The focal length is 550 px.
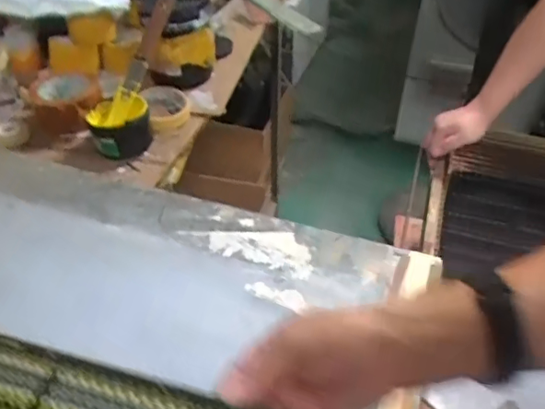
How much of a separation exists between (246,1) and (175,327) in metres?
0.778

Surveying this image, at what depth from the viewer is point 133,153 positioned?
0.797 metres

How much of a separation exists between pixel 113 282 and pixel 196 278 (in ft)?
0.289

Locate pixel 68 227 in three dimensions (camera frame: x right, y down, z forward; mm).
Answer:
(-239, 28, 642)

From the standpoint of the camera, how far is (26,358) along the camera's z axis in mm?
412

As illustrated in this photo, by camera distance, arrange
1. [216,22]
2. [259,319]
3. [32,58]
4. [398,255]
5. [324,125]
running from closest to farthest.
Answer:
[259,319] → [398,255] → [32,58] → [216,22] → [324,125]

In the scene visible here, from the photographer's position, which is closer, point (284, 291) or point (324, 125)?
point (284, 291)

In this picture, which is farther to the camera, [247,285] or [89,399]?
[247,285]

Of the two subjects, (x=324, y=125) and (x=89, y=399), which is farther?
(x=324, y=125)

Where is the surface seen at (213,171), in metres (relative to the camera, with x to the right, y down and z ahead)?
(-0.162, -0.089, 1.497)

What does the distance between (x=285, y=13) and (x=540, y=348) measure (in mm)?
945

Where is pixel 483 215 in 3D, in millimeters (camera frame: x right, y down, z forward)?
(369, 18, 957)

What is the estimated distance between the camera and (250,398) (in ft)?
1.134

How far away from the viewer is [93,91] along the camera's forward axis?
87.1 cm

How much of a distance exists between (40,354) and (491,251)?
83.1 cm

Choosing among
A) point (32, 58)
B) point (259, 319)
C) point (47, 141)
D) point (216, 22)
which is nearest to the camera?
point (259, 319)

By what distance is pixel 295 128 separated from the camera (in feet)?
7.618

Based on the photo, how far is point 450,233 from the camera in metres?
0.986

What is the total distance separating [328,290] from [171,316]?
170 mm

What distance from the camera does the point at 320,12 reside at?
2457 millimetres

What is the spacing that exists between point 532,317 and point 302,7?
7.668 ft

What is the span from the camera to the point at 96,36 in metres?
0.945

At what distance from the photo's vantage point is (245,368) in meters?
0.374
